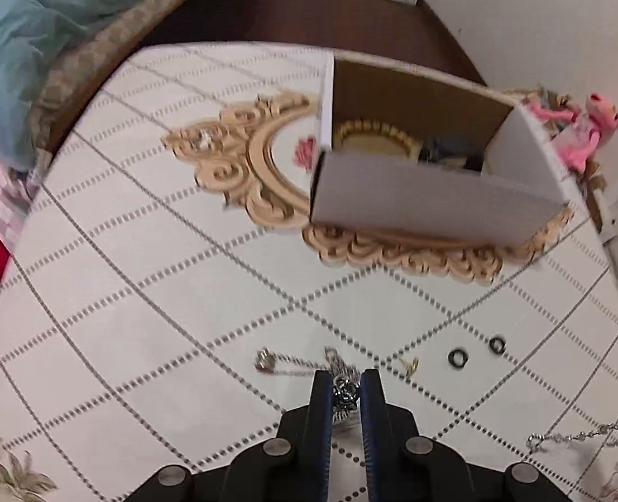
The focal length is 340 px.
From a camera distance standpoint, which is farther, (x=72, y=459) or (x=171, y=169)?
(x=171, y=169)

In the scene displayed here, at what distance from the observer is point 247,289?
0.686 ft

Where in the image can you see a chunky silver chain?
(344,395)

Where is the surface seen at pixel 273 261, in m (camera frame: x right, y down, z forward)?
(-0.023, 0.006, 0.221)

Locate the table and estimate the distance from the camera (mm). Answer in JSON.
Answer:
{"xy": [163, 257], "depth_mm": 213}

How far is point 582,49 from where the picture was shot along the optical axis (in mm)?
622

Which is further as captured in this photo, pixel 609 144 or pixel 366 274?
pixel 609 144

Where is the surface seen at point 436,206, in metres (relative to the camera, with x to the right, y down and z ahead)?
(0.083, -0.030, 0.214)

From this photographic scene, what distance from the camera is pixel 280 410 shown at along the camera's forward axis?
17.4 centimetres

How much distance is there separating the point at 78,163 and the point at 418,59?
4.983 ft

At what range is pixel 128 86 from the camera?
0.31 m

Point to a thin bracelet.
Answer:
[584,436]

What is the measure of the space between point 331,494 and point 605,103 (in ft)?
3.05

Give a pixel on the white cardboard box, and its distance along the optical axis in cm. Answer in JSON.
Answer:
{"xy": [431, 173], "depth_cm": 18.8}

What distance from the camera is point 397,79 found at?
25.5 centimetres

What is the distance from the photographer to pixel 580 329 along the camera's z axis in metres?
0.22

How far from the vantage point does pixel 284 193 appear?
0.25 m

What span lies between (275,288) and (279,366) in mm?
49

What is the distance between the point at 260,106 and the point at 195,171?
0.321ft

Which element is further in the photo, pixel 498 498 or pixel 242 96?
pixel 242 96

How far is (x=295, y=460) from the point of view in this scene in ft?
0.21
